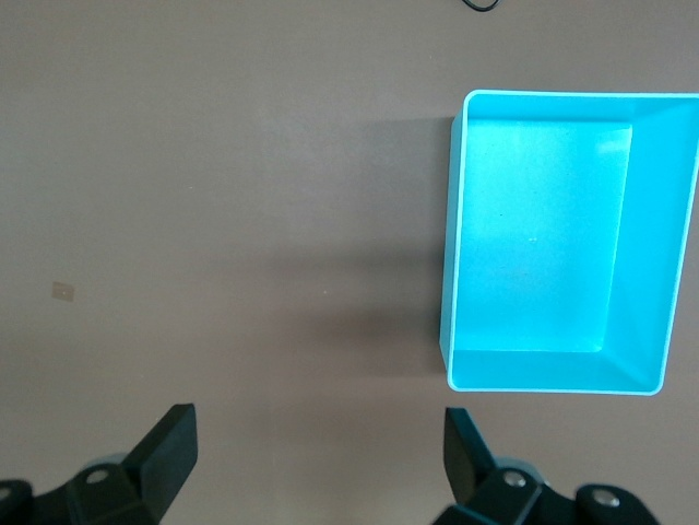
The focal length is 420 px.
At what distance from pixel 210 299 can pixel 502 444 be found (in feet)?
1.484

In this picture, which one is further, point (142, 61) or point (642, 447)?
point (642, 447)

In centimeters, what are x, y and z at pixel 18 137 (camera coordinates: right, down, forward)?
(-42.3, -16.0, 52.9)

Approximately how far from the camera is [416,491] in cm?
60.6

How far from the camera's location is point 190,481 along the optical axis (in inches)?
23.95

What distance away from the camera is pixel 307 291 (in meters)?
0.558

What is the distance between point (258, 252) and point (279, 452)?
0.942ft

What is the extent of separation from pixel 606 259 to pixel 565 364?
0.481 feet

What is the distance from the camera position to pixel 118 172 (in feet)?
1.755

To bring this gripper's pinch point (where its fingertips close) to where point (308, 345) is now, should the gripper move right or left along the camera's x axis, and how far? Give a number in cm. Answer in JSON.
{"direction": "left", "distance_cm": 4.8}

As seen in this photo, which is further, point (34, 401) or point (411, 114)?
point (34, 401)

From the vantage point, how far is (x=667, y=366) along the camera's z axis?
0.569 m

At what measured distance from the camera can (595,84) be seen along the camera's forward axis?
0.510m

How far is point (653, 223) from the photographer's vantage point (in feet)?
1.586

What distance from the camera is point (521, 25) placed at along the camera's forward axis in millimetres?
499

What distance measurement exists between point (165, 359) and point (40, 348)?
0.174 metres

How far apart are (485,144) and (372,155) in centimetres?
14.0

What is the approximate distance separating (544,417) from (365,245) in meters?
0.346

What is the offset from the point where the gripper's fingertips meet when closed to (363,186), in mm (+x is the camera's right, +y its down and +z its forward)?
(25, -158, 370)

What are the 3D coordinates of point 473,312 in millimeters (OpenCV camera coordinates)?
(160, 64, 559)

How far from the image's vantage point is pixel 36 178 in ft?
1.765

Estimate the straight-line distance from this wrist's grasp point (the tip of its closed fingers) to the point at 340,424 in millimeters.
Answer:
456

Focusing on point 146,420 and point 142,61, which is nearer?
point 142,61

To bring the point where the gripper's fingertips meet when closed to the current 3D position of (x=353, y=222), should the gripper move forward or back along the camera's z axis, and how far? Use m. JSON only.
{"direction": "forward", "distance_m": 0.378}

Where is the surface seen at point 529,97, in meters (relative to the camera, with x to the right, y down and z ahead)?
(0.177, -0.166, 0.420)
